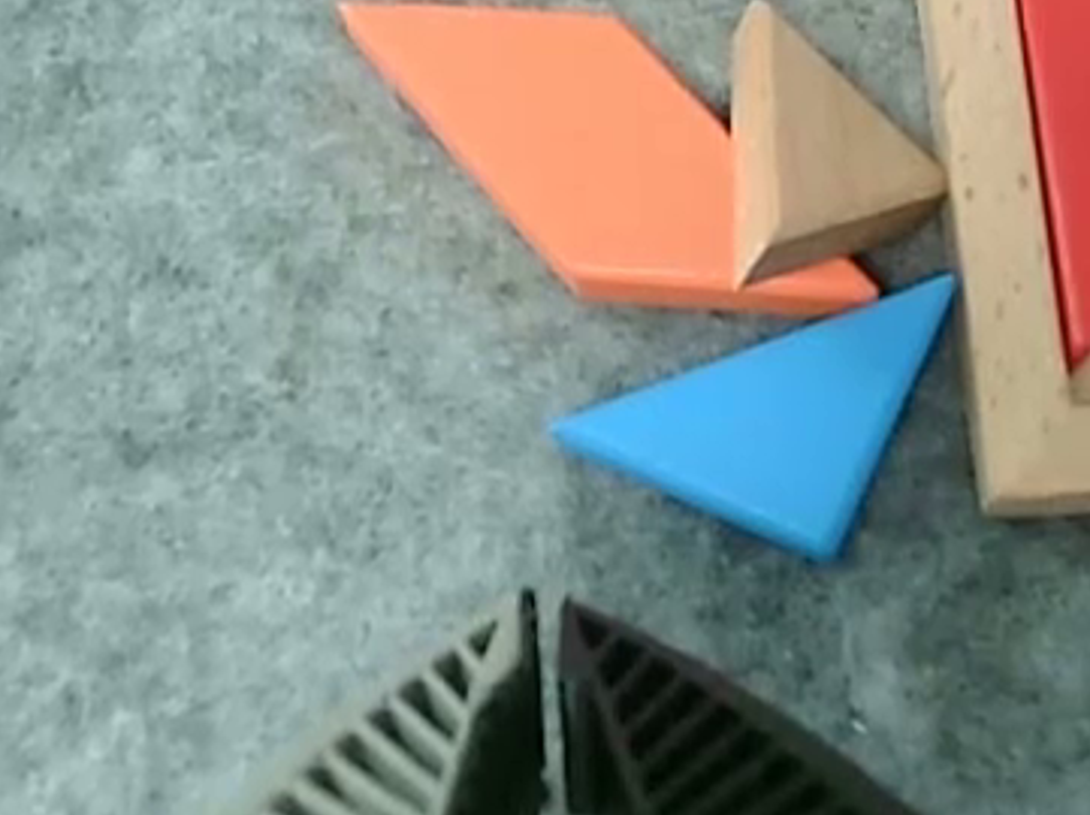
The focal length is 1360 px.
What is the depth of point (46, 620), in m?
0.159
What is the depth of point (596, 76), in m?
0.161
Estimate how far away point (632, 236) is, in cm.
15.5
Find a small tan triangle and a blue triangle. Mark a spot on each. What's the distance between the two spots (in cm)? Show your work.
Small tan triangle: pixel (810, 158), depth: about 14.9 cm
Blue triangle: pixel (771, 418), depth: about 14.7 cm
Offset across the image: about 2.9 cm
Depth offset = 14.9 - 14.7 = 0.2 cm
Straight-line distance = sqrt(offset across the image^2 + depth offset^2) = sqrt(2.9^2 + 0.2^2) = 2.9 cm
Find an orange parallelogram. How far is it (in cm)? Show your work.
Position in the image: (572, 146)
Edge pixels: (521, 234), (682, 80)
Size in the image = sqrt((682 - 521)^2 + (234 - 80)^2) = 223 px
Real size: about 2.6 cm
Distance from the camera = focal length * real size / size in the image = 1360 * 2.6 / 223 = 15.9 cm
